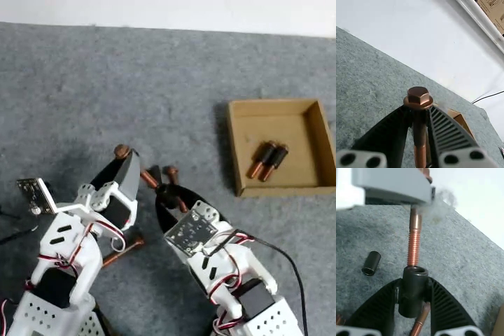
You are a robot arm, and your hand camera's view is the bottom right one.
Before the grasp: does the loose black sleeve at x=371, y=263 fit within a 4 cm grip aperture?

Yep.

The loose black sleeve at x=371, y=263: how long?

End to end, the loose black sleeve at x=371, y=263 spans about 4 cm.

